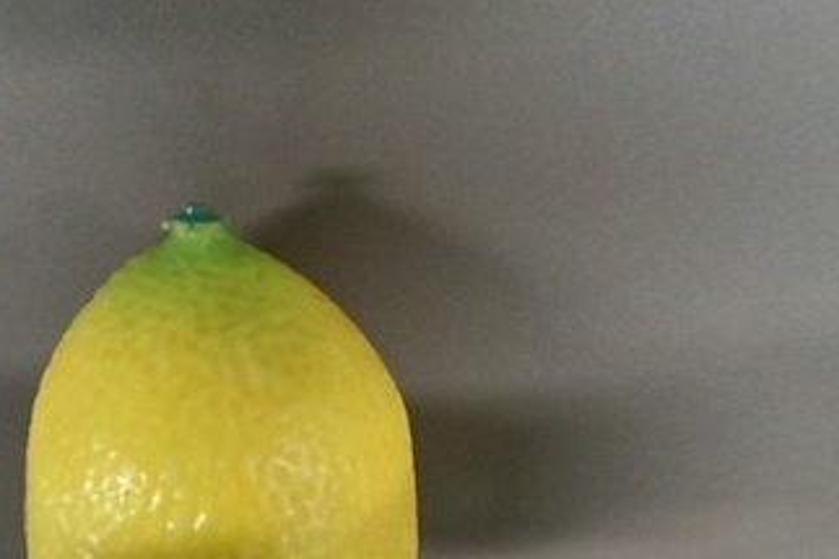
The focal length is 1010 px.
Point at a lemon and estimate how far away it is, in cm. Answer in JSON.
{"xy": [219, 451], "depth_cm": 13.9}
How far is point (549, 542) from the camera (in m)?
0.206
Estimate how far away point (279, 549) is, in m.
0.141
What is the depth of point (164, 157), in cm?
17.7
